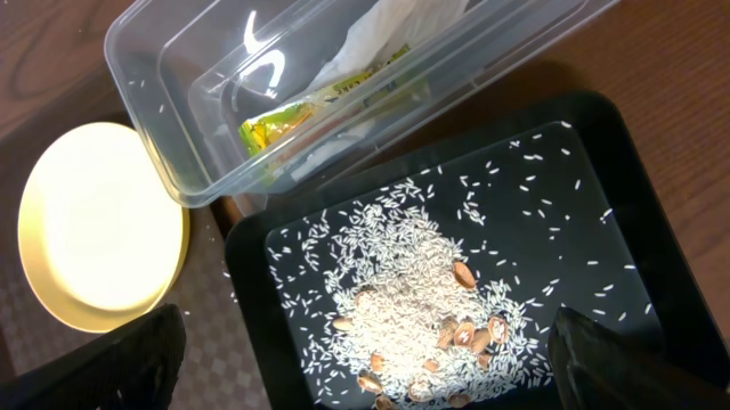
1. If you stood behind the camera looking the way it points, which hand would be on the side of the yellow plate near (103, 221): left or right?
left
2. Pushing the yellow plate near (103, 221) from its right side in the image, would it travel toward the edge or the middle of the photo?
the edge
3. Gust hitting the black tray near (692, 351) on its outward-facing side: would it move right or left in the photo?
left
